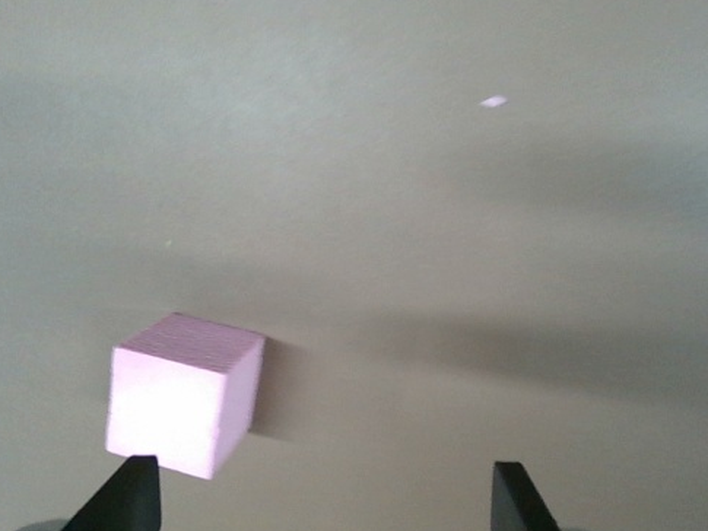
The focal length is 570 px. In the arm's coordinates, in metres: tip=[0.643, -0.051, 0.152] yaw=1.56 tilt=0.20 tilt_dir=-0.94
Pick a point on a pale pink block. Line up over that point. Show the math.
Pale pink block: at (184, 378)
Spot straight below the gripper: (389, 327)
Offset right in the image ~ -0.096 m
Offset up in the image ~ -0.012 m
Image right, in the arm's axes = (cos(yaw), sin(yaw)) = (cos(1.56), sin(1.56)) = (0.011, 1.000)
Image up, in the arm's axes = (-sin(yaw), cos(yaw)) = (-1.000, 0.011)
Move = offset right * image right + offset up * image up = -0.096 * (0.011, 1.000) + (-0.012) * (-1.000, 0.011) = (0.011, -0.096) m
Goal = tip + move = (0.643, -0.051) + (0.011, -0.096) = (0.654, -0.147) m
Distance to move = sqrt(0.011**2 + (-0.096)**2) = 0.097 m
Already lined up (within 0.02 m)? 0.097 >= 0.02, so no
